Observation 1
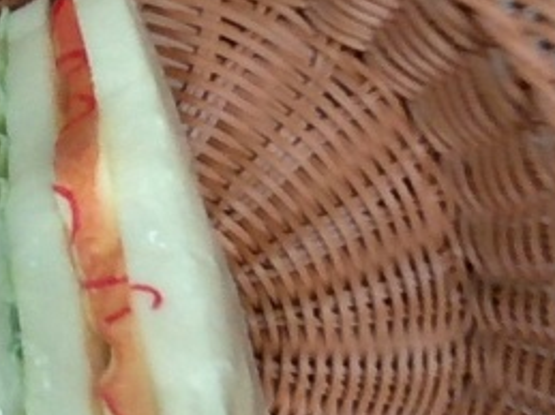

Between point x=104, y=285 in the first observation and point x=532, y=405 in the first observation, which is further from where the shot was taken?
Looking at point x=532, y=405 in the first observation and point x=104, y=285 in the first observation, the one further back is point x=532, y=405 in the first observation.

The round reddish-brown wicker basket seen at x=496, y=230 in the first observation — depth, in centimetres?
The round reddish-brown wicker basket seen at x=496, y=230 in the first observation has a depth from the camera of 22.3 cm.

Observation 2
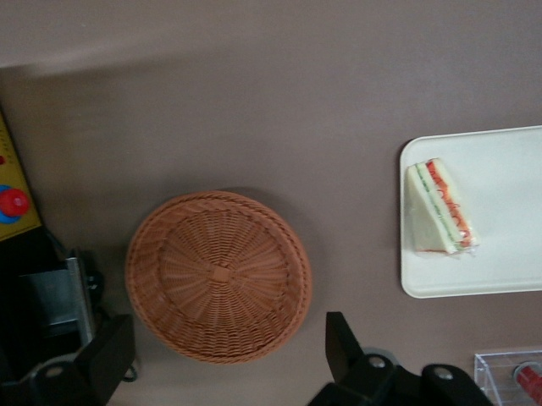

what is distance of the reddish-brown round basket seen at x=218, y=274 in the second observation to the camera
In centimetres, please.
Along the camera's viewing axis, the reddish-brown round basket seen at x=218, y=274 in the second observation is 55.6 cm out.

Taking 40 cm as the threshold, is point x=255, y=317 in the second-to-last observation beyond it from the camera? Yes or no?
no

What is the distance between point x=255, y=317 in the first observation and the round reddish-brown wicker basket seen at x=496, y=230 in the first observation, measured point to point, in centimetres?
From point x=255, y=317 in the first observation to the round reddish-brown wicker basket seen at x=496, y=230 in the first observation it is 7.0 cm.

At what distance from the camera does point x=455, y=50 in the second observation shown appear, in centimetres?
The camera sees point x=455, y=50 in the second observation shown at a depth of 46.7 cm.

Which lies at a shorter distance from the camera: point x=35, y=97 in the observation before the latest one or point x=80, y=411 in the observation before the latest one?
Of point x=35, y=97 in the observation before the latest one and point x=80, y=411 in the observation before the latest one, the one in front from the camera's view is point x=80, y=411 in the observation before the latest one.

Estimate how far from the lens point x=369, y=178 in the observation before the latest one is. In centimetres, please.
From where the picture was taken, point x=369, y=178 in the observation before the latest one is about 22.8 cm away.

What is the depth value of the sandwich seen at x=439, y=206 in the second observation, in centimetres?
Along the camera's viewing axis, the sandwich seen at x=439, y=206 in the second observation is 46.9 cm out.

